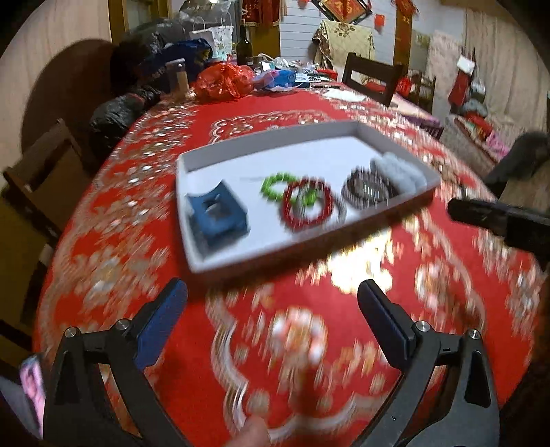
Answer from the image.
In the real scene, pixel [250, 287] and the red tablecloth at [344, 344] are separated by 3.7 inches, point to point.
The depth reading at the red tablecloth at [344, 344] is 5.6 inches.
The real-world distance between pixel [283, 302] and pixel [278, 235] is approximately 2.8 inches.
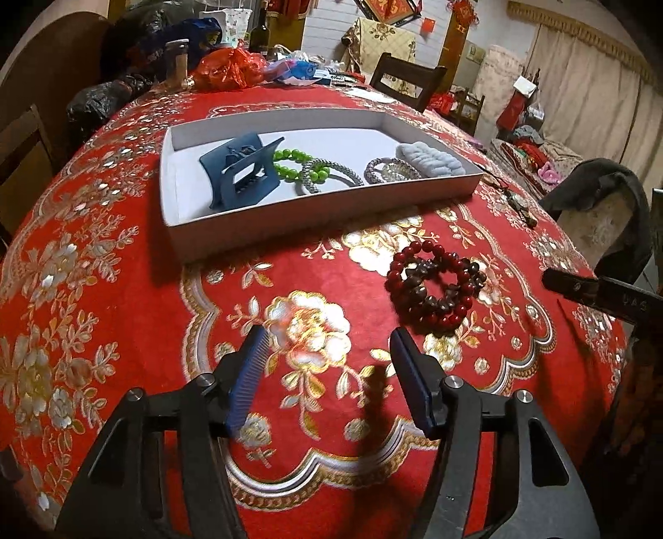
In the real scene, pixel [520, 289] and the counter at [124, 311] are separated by 12.2 inches, point to point.
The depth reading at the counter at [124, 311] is 4.7 inches.
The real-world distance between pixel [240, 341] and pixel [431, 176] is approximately 9.4 inches.
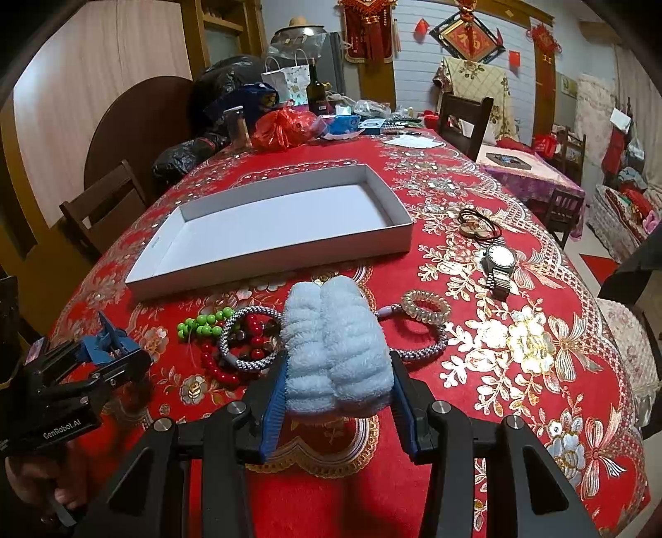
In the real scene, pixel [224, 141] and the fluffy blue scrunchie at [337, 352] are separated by 52.4 inches, point to point.
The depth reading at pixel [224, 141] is 40.5 inches.
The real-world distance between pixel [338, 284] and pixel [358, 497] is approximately 4.9 inches.
